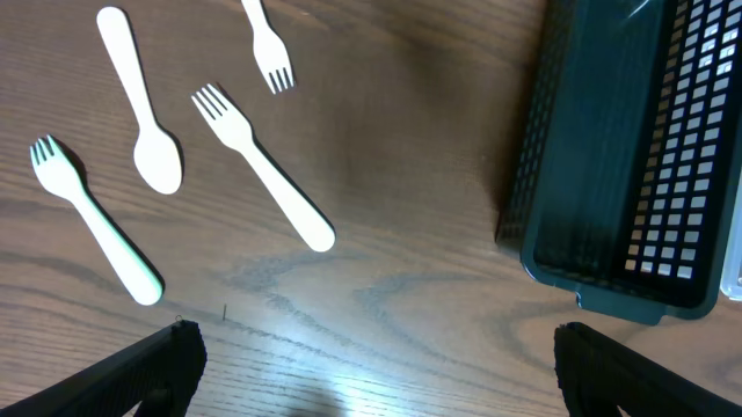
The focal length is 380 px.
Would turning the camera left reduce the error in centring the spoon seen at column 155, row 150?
Yes
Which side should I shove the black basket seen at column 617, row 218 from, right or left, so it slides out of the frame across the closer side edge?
Left
